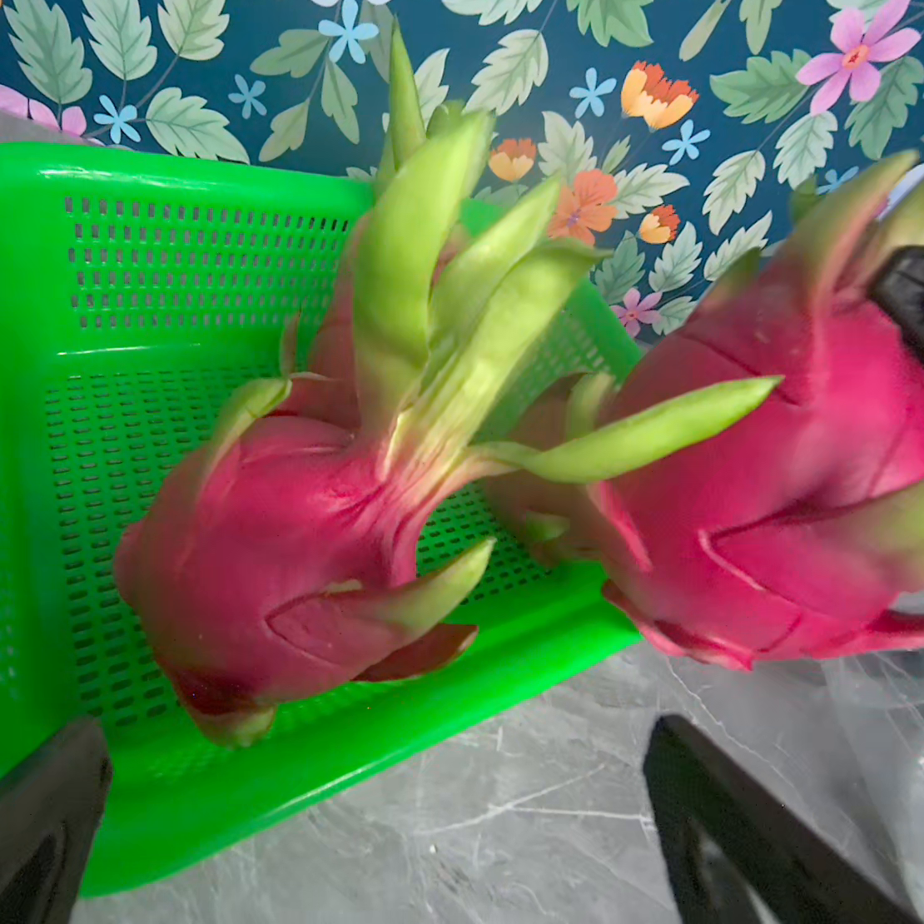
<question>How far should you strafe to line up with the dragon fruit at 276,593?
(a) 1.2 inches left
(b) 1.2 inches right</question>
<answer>a</answer>
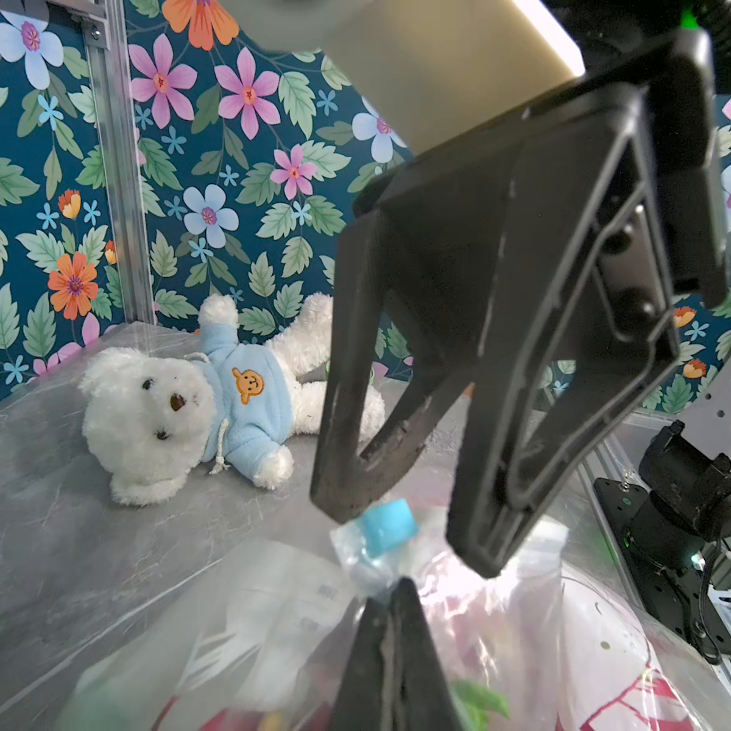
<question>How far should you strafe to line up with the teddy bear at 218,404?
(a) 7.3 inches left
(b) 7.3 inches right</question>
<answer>a</answer>
